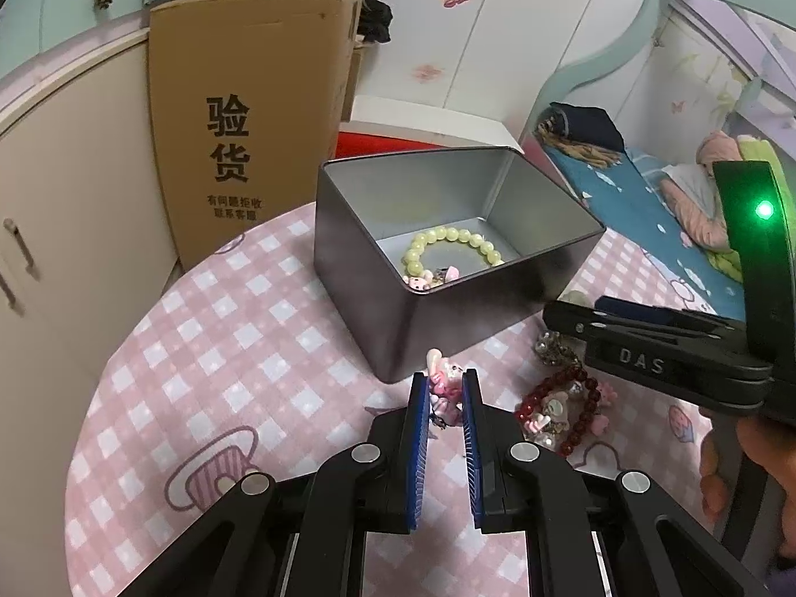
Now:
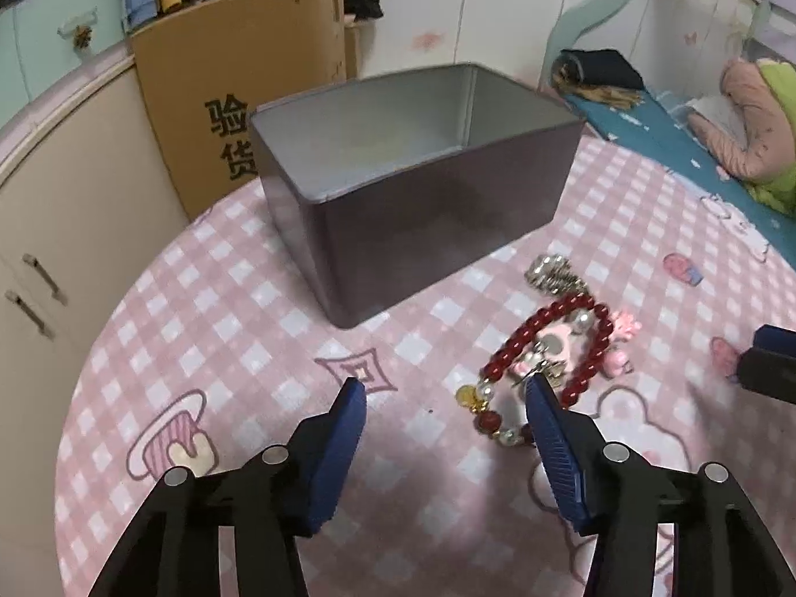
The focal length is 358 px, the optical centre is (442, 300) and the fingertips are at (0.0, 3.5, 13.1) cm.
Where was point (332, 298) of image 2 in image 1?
[387, 357]
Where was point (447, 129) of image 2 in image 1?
[475, 202]
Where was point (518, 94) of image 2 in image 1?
[549, 188]
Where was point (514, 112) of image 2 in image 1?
[539, 201]
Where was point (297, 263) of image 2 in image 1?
[341, 313]
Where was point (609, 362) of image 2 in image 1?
[595, 424]
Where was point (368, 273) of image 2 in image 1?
[419, 339]
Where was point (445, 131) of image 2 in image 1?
[473, 204]
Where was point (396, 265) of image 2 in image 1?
[439, 334]
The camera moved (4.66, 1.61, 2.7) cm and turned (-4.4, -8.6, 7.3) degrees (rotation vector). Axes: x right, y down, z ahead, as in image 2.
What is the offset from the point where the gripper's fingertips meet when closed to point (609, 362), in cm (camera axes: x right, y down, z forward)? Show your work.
In image 1: (595, 424)
Lens distortion: too large to triangulate
Depth: about 14.1 cm
Right of the camera: about 7.2 cm
Down from the camera: about 2.7 cm
From the fingertips = (right, down, depth) - fingertips = (7.2, 2.7, 14.1) - (0.0, 3.5, 13.1) = (7.2, -0.8, 1.0) cm
Is that point where the fingertips would close? no
